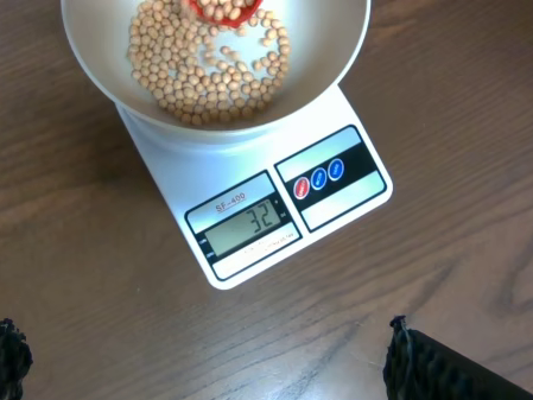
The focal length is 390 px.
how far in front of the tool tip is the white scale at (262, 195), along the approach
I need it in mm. 181 millimeters from the fingertips.
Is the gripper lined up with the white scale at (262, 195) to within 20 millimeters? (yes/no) No
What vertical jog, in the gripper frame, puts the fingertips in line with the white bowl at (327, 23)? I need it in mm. In the gripper frame, the vertical correction needed to align with the white bowl at (327, 23) is 74 millimeters up.
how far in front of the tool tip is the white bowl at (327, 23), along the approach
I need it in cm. The white bowl at (327, 23): 19.7 centimeters.
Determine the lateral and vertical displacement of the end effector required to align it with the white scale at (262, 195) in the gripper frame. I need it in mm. It's 38 millimeters right and 36 millimeters down in the gripper's frame.
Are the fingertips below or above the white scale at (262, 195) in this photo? The fingertips appear below the white scale at (262, 195) in the photo.
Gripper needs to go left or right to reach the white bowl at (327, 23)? Right, judging by the image.
